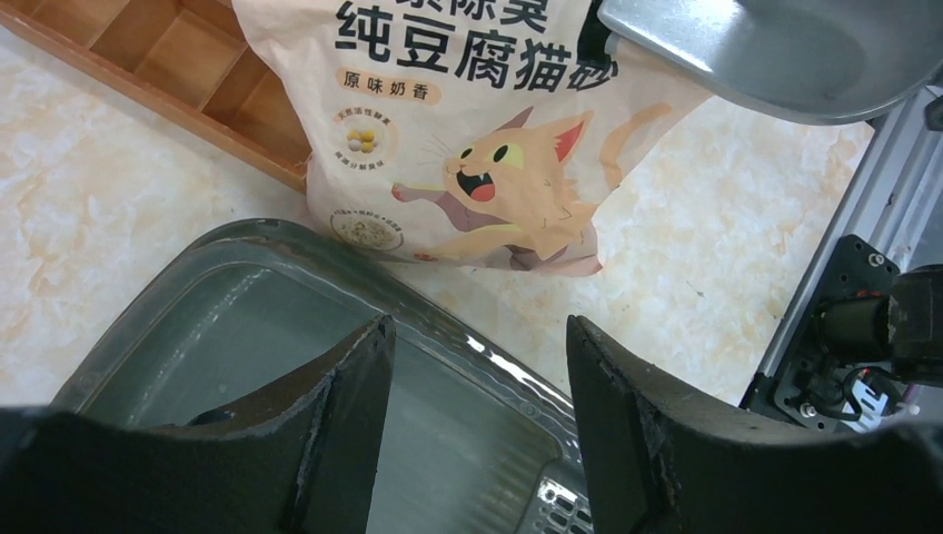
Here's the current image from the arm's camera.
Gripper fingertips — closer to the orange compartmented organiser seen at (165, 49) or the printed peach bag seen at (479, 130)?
printed peach bag
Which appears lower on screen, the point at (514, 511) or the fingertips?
the point at (514, 511)
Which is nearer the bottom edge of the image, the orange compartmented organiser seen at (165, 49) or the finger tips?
the finger tips
